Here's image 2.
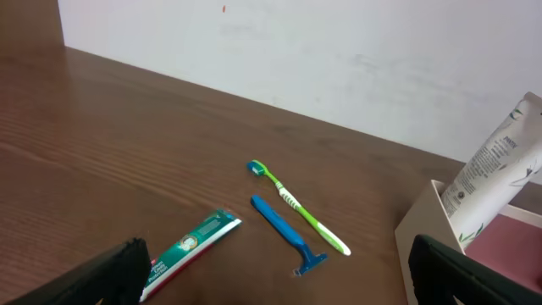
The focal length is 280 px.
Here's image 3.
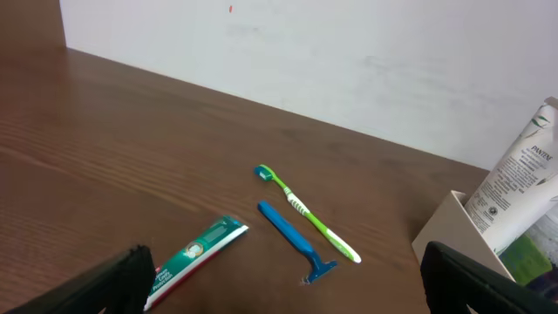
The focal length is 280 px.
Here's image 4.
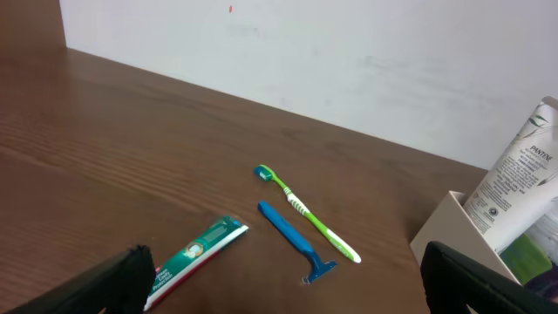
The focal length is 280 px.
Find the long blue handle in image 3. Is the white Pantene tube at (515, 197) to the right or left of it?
Right.
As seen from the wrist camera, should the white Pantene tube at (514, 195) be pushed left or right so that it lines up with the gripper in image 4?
Left.
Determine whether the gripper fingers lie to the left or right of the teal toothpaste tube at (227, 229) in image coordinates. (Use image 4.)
Right.
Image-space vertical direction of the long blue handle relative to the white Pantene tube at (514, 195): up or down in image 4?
Down.
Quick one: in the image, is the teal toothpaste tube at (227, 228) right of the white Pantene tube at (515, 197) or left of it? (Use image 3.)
Left.
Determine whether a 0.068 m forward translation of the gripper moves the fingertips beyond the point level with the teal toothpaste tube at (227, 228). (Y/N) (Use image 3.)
N.
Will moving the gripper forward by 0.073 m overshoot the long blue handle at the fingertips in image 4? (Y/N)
N.
